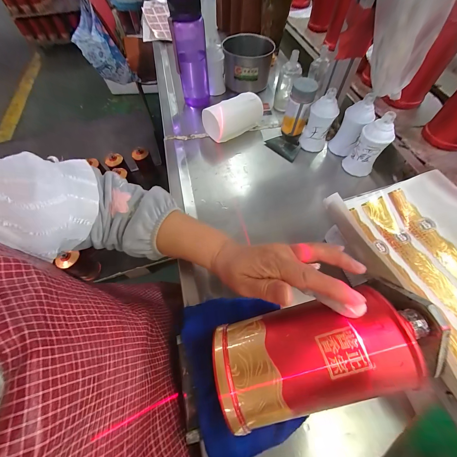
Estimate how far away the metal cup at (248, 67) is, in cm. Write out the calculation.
Edges: (248, 33), (248, 92)
Physical size ≈ 16.6 cm
Size in pixels = 92 − 33 = 59 px
Focal length ≈ 210 px
Distance from the camera = focal length × physical size ÷ size in pixels = 210 × 16.6 ÷ 59 = 59.1 cm
